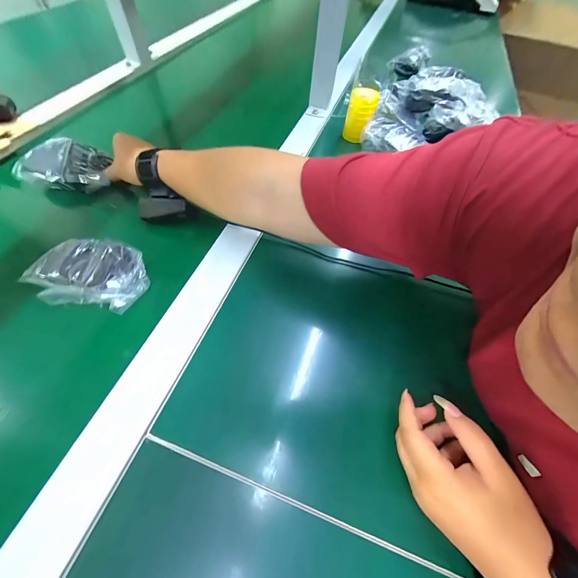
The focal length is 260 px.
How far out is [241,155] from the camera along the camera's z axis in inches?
10.51

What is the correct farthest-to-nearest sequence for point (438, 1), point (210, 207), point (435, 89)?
point (438, 1)
point (435, 89)
point (210, 207)

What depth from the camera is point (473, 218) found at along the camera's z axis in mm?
168

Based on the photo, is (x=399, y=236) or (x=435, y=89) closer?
(x=399, y=236)

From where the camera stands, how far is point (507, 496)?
0.17 m

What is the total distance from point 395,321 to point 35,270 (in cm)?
44.7

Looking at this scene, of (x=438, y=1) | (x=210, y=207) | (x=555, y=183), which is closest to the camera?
(x=555, y=183)

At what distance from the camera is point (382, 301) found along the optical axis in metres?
0.36

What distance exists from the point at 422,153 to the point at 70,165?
458 millimetres

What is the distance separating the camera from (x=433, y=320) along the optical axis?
335mm

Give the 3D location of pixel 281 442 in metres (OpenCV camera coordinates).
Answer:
(-0.014, 0.295, 0.496)

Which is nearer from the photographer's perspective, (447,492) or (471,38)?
(447,492)

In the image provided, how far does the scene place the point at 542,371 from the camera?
89 millimetres

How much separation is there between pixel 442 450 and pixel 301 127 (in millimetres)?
566

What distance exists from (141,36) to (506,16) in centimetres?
126.9

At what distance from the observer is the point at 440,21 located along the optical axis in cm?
89.1

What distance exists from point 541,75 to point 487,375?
1287mm

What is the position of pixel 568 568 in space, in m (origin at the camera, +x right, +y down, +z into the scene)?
(0.166, 0.166, 0.153)

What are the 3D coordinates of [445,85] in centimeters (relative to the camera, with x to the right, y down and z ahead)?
(26.3, -34.3, 43.4)

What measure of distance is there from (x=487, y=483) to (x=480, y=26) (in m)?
1.40

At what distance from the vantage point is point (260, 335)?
57.4 cm

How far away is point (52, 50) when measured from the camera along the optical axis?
1.01 metres

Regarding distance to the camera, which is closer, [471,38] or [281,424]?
[281,424]
